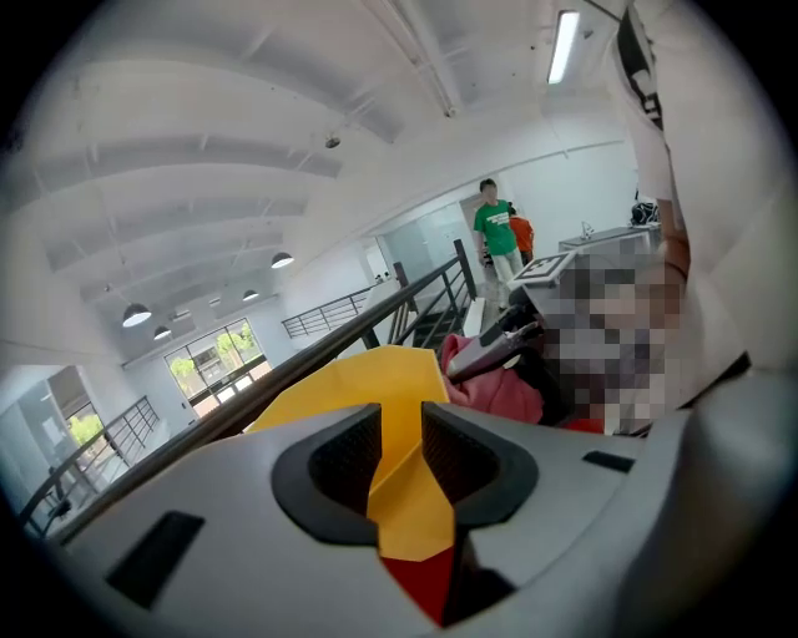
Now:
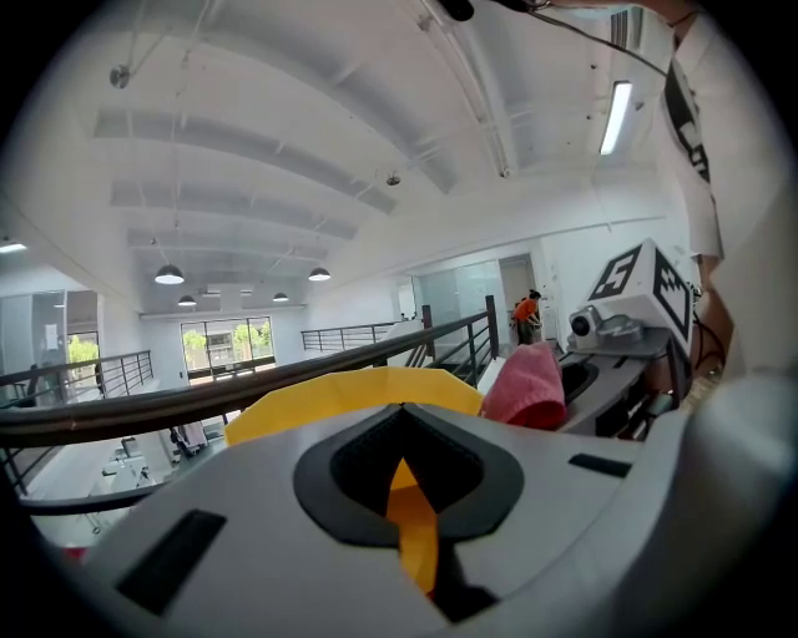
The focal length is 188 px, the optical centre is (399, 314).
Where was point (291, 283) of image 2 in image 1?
[255, 277]
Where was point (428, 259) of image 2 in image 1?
[388, 216]
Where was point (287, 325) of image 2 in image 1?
[266, 320]
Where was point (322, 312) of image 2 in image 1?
[296, 295]
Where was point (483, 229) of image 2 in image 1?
[438, 174]
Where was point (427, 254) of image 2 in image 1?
[385, 211]
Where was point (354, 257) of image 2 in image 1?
[312, 231]
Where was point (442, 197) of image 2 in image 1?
[388, 148]
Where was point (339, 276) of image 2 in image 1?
[302, 255]
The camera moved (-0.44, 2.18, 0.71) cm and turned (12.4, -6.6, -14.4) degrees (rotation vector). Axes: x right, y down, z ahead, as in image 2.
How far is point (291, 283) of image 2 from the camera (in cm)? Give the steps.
Same point in image 1: (255, 277)
Lens distortion: too large to triangulate
Depth by eye ≈ 624.7 cm
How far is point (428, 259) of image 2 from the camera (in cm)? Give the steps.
Same point in image 1: (388, 216)
Lens distortion: small
Without the rotation = (388, 216) rotated by (-12.4, 6.6, 14.4) degrees = (428, 265)
Disparity in y = 265 - 259 = 6 px, too small to triangulate
Depth by eye ≈ 395.9 cm
